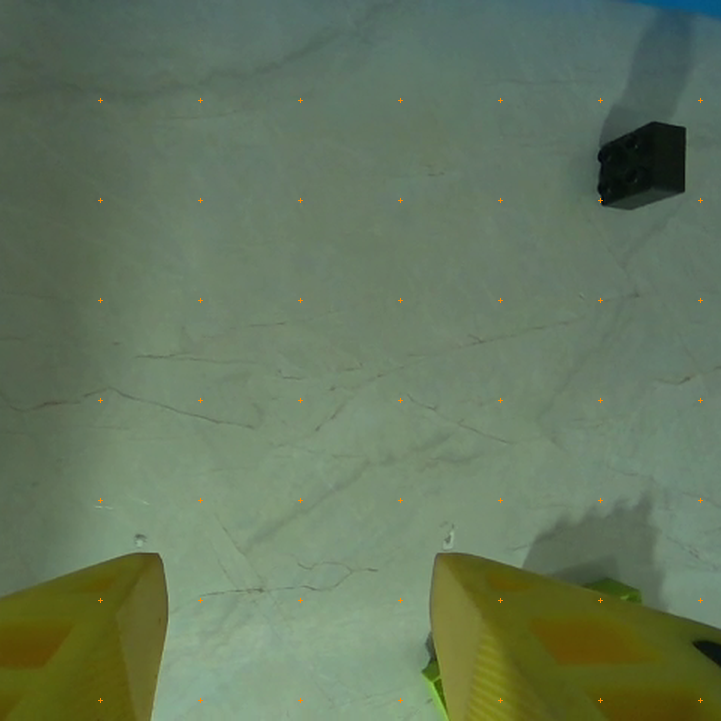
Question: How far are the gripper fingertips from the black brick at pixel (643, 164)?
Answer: I'd put it at 10.8 inches.

